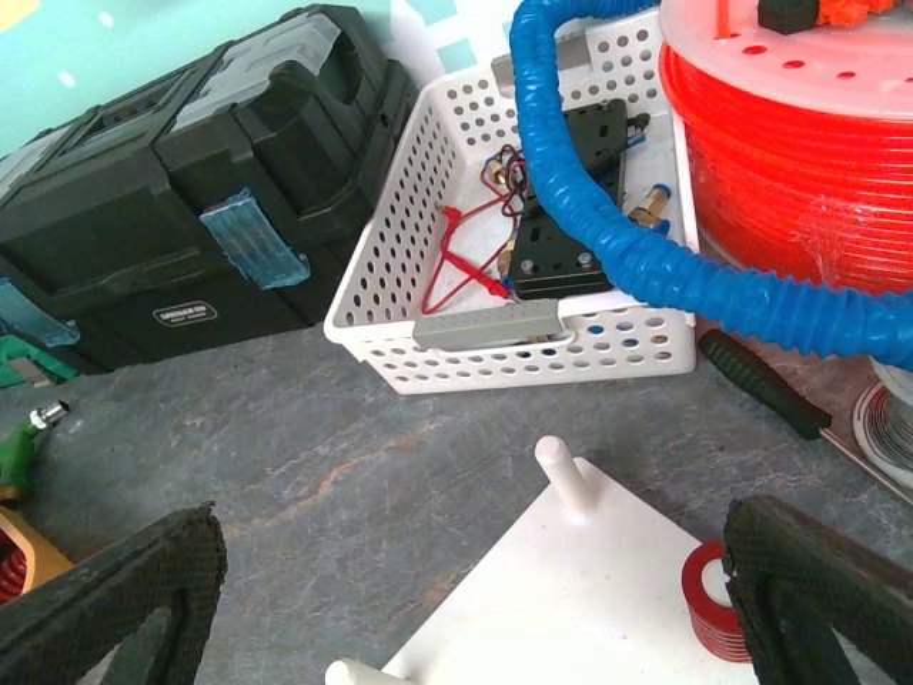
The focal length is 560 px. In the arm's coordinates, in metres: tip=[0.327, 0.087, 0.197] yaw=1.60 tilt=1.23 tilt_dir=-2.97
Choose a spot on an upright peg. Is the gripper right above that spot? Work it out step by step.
Upright peg: at (559, 478)
Going straight down, the gripper lands: below the picture
Offset right in the picture ≈ -0.007 m
Offset up in the picture ≈ 0.079 m
Picture right, in the arm's axes = (cos(yaw), sin(yaw)) = (cos(1.60), sin(1.60)) = (-0.029, 1.000)
Picture up, in the arm's axes = (-sin(yaw), cos(yaw)) = (-1.000, -0.029)
Move = offset right * picture right + offset up * picture up = -0.007 * (-0.029, 1.000) + 0.079 * (-1.000, -0.029) = (-0.079, -0.009) m
New position = tip + move = (0.327, 0.087) + (-0.079, -0.009) = (0.248, 0.078) m
Distance to move = sqrt((-0.079)^2 + (-0.009)^2) = 0.080 m
Lined up (within 0.02 m)? 0.080 >= 0.02, so no
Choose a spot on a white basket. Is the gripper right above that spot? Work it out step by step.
White basket: at (528, 271)
Going straight down, the gripper lands: below the picture
Offset right in the picture ≈ -0.013 m
Offset up in the picture ≈ 0.236 m
Picture right, in the arm's axes = (cos(yaw), sin(yaw)) = (cos(1.60), sin(1.60)) = (-0.029, 1.000)
Picture up, in the arm's axes = (-sin(yaw), cos(yaw)) = (-1.000, -0.029)
Move = offset right * picture right + offset up * picture up = -0.013 * (-0.029, 1.000) + 0.236 * (-1.000, -0.029) = (-0.236, -0.020) m
New position = tip + move = (0.327, 0.087) + (-0.236, -0.020) = (0.091, 0.067) m
Distance to move = sqrt((-0.236)^2 + (-0.020)^2) = 0.237 m
Lined up (within 0.02 m)? 0.237 >= 0.02, so no
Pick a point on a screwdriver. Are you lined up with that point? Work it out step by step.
Screwdriver: at (756, 378)
Going straight down, the gripper lands: below the picture
Offset right in the picture ≈ 0.091 m
Offset up in the picture ≈ 0.131 m
Picture right, in the arm's axes = (cos(yaw), sin(yaw)) = (cos(1.60), sin(1.60)) = (-0.029, 1.000)
Picture up, in the arm's axes = (-sin(yaw), cos(yaw)) = (-1.000, -0.029)
Move = offset right * picture right + offset up * picture up = 0.091 * (-0.029, 1.000) + 0.131 * (-1.000, -0.029) = (-0.134, 0.087) m
New position = tip + move = (0.327, 0.087) + (-0.134, 0.087) = (0.193, 0.174) m
Distance to move = sqrt((-0.134)^2 + 0.087^2) = 0.160 m
Lined up (within 0.02 m)? 0.160 >= 0.02, so no
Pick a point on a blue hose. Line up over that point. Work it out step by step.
Blue hose: at (614, 214)
Going straight down, the gripper lands: below the picture
Offset right in the picture ≈ 0.044 m
Offset up in the picture ≈ 0.176 m
Picture right, in the arm's axes = (cos(yaw), sin(yaw)) = (cos(1.60), sin(1.60)) = (-0.029, 1.000)
Picture up, in the arm's axes = (-sin(yaw), cos(yaw)) = (-1.000, -0.029)
Move = offset right * picture right + offset up * picture up = 0.044 * (-0.029, 1.000) + 0.176 * (-1.000, -0.029) = (-0.177, 0.039) m
New position = tip + move = (0.327, 0.087) + (-0.177, 0.039) = (0.150, 0.126) m
Distance to move = sqrt((-0.177)^2 + 0.039^2) = 0.181 m
Lined up to begin with (within 0.02 m)? 0.181 >= 0.02, so no
